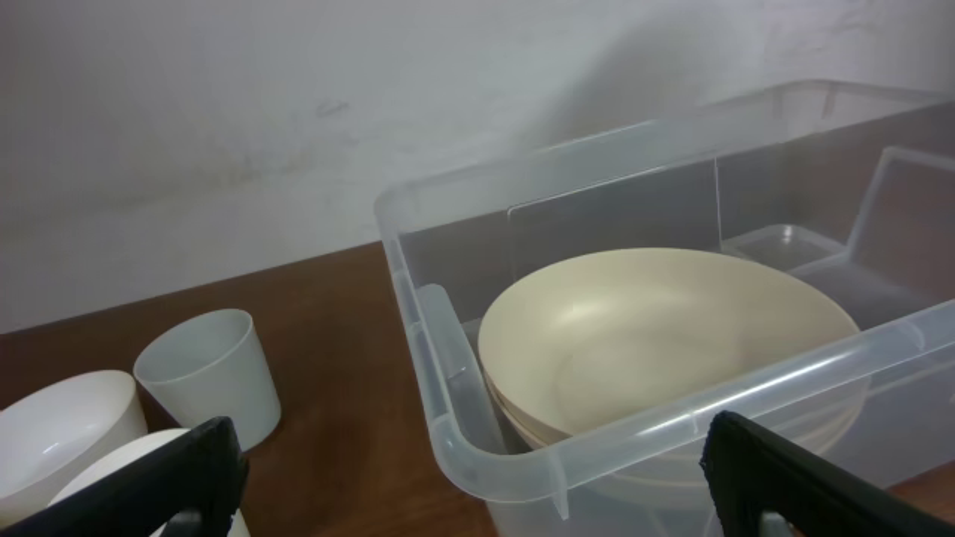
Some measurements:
[request] Swiping the white plastic cup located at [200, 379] away from the gripper: left or right, from the camera's view?
[reply] left
[request] Suppose a camera move to centre the white bowl located at [64, 425] is too small. Which side of centre will the white bowl located at [64, 425] still be on, left or right?
[reply] left
